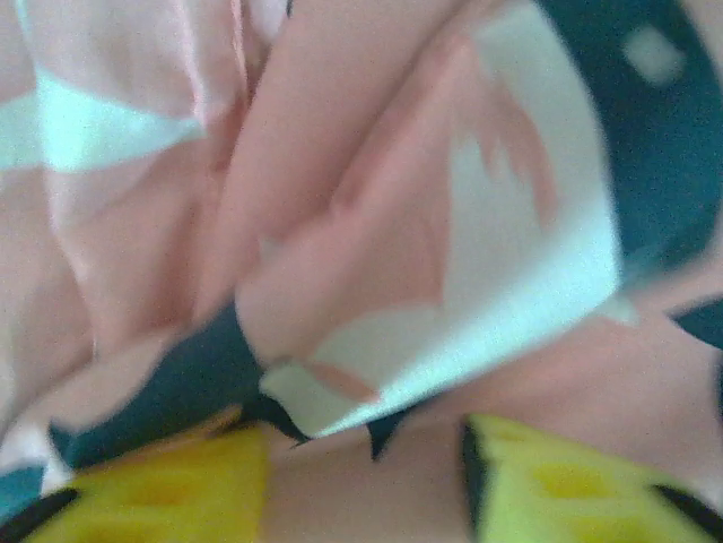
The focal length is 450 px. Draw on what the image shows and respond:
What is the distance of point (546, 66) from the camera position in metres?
0.08

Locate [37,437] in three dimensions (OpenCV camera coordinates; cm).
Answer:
(-6.5, 3.3, 8.9)

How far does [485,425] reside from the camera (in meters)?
0.08

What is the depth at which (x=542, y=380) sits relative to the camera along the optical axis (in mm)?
95

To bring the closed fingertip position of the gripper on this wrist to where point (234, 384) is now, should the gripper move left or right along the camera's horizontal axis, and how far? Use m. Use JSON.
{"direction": "left", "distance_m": 0.023}

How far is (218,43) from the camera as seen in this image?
3.35 inches

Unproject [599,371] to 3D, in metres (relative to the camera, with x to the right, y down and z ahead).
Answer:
(0.052, 0.021, 0.095)

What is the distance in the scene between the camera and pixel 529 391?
3.76 inches

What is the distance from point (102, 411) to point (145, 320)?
20mm

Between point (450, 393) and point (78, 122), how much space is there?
9.2cm

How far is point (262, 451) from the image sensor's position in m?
0.08

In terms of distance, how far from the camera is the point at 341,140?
9.0 centimetres

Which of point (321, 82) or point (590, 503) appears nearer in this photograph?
point (590, 503)

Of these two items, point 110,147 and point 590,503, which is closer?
point 590,503

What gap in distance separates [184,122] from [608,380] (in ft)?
0.34

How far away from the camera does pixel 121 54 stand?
0.08 meters

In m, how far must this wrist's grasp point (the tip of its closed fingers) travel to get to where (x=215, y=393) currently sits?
0.03

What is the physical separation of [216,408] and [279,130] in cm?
5.5

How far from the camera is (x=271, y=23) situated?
85mm

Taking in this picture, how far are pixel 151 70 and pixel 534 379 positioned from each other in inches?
3.94

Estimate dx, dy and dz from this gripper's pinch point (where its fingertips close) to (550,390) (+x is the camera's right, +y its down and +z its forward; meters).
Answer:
(0.041, -0.009, 0.002)

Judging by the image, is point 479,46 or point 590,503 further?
point 479,46

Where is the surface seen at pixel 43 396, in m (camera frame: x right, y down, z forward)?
(-0.067, 0.027, 0.095)

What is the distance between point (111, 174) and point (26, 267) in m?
0.03
